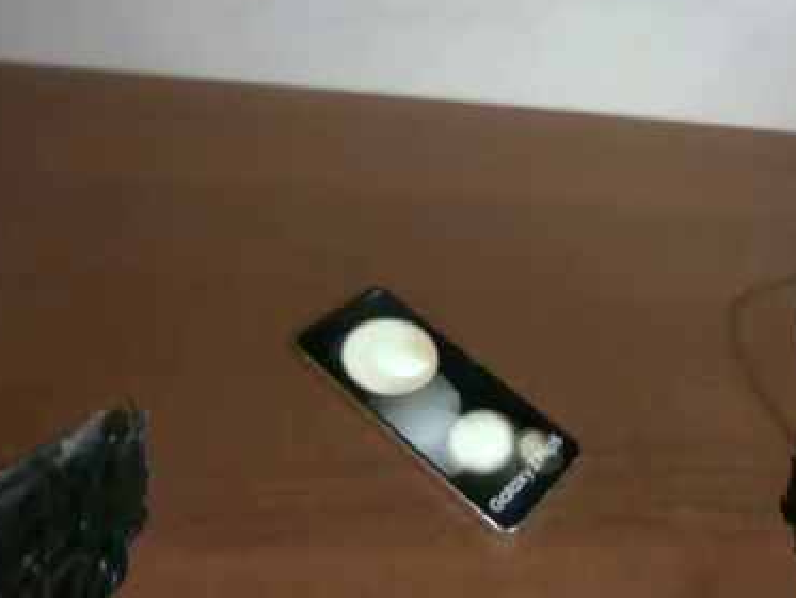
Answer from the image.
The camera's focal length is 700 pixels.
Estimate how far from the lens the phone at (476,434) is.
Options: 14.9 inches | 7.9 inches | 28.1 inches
14.9 inches
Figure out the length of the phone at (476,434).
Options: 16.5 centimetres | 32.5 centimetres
16.5 centimetres
